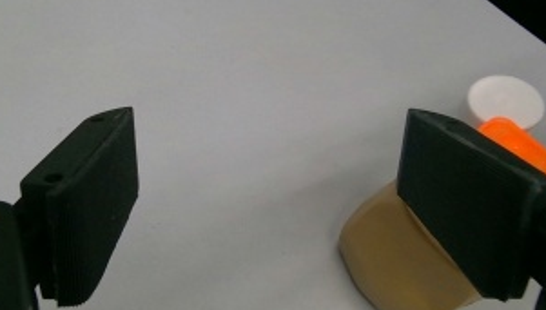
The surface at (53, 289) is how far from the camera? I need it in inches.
2.9 in.

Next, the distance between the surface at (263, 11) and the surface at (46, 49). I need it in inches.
7.3 in.

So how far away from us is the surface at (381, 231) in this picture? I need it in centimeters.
19.6 cm.

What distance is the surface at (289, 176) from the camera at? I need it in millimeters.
249 mm.

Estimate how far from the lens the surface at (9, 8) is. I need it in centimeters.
25.2 cm.

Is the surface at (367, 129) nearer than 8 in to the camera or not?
No.

